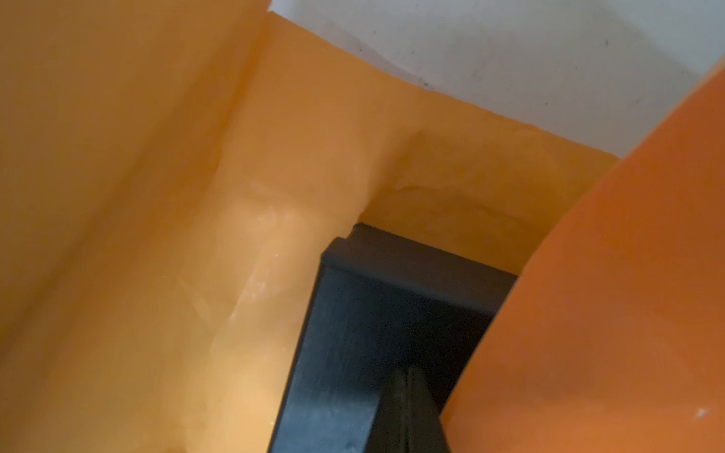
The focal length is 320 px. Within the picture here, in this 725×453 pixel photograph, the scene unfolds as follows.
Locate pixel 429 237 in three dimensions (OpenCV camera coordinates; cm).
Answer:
(3.7, 0.5, 17.1)

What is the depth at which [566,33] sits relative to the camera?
14.4 cm

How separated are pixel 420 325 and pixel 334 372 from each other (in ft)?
0.106

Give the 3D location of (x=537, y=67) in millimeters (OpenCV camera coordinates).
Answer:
(90, -76, 149)

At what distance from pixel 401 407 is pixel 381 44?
0.147 metres

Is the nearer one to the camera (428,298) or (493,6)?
(428,298)

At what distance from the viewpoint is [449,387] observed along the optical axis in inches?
4.24

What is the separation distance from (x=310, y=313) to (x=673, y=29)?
0.703ft

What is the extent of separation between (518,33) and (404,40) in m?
0.058

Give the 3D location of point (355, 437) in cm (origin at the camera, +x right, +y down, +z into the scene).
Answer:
(-0.1, 4.1, 7.1)

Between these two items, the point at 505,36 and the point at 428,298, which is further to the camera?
the point at 505,36

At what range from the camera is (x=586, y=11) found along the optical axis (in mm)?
142

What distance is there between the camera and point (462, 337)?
10.4cm

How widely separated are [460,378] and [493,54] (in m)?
0.140

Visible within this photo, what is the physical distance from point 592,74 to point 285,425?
0.199m

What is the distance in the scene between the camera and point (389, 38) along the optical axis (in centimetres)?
15.5

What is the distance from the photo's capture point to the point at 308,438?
0.119m

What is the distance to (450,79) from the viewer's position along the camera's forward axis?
0.508 ft

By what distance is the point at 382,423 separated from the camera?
0.077 m

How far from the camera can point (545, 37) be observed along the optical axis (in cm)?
14.6
